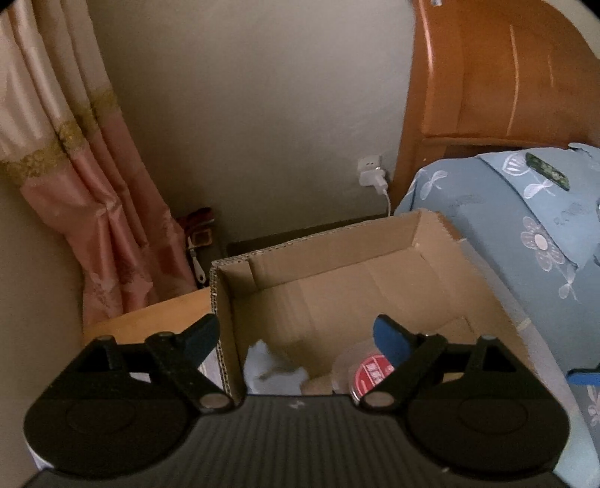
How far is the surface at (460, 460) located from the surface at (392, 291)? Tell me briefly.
28.6 centimetres or so.
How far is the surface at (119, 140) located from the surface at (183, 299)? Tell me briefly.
36.2 centimetres or so.
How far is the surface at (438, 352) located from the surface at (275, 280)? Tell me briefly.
24.0 centimetres or so.
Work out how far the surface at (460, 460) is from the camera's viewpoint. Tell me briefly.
Close to 3.5 centimetres.
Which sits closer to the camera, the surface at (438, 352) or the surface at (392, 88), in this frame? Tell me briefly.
That would be the surface at (438, 352).
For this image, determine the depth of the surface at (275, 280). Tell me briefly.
31.0 centimetres from the camera.
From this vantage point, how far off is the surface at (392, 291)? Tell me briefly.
30.9 centimetres.
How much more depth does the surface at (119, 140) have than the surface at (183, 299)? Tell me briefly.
Approximately 11.0 centimetres.
